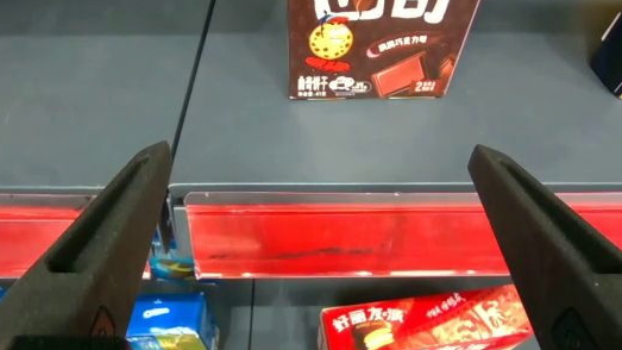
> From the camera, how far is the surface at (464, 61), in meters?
0.24
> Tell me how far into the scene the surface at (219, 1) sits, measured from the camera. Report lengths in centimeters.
28
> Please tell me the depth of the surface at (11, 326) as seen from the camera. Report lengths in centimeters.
6
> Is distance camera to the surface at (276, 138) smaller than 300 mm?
yes
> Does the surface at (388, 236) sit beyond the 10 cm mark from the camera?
yes
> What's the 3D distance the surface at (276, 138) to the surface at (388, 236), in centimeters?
7
